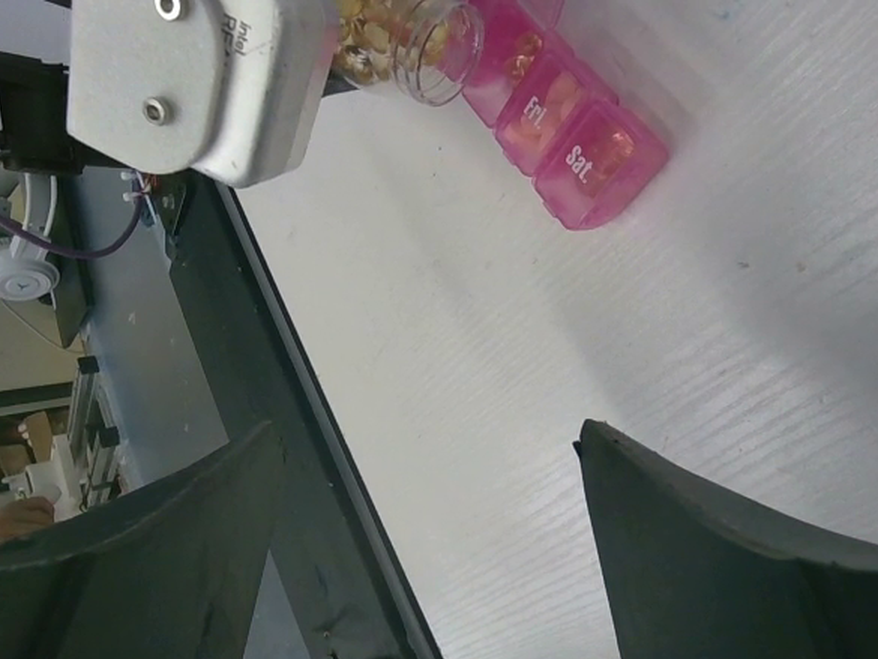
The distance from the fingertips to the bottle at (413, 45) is 14.1 cm.
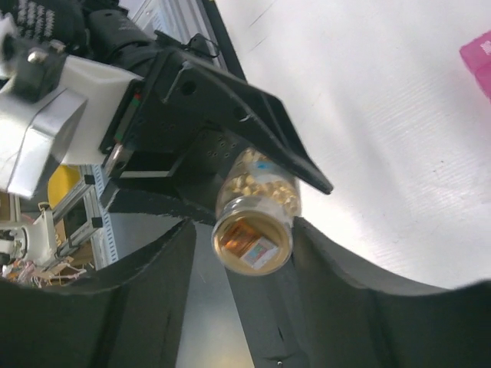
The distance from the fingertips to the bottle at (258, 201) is 1.3 cm.
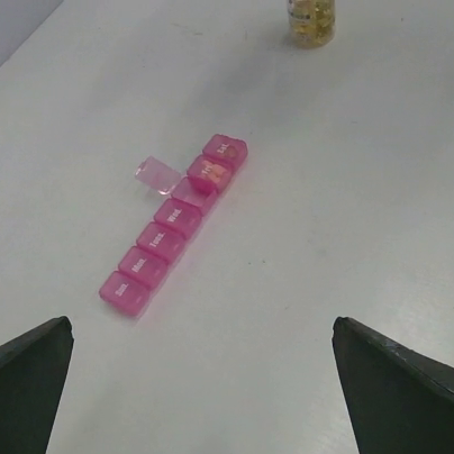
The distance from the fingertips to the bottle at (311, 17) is 44.1 cm.
